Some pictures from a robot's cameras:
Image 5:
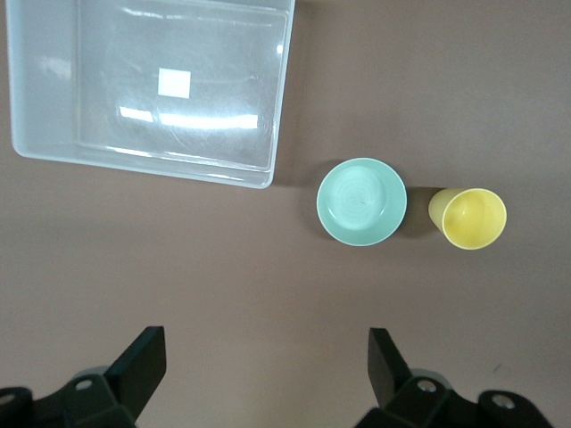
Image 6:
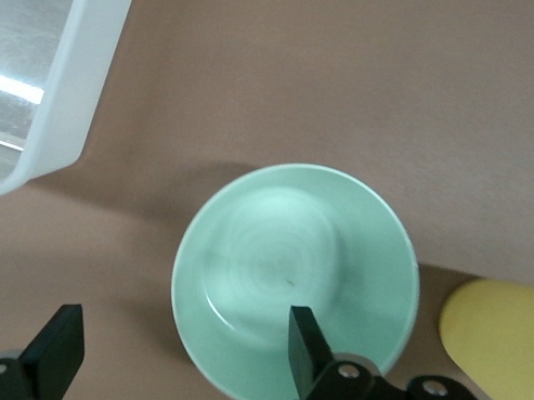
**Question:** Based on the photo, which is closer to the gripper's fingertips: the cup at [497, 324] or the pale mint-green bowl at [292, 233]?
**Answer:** pale mint-green bowl

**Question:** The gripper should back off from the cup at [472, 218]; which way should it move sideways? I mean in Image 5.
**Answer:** left

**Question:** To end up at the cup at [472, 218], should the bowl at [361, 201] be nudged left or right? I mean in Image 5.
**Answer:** right

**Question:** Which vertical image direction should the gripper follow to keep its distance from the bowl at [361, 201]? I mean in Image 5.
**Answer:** down

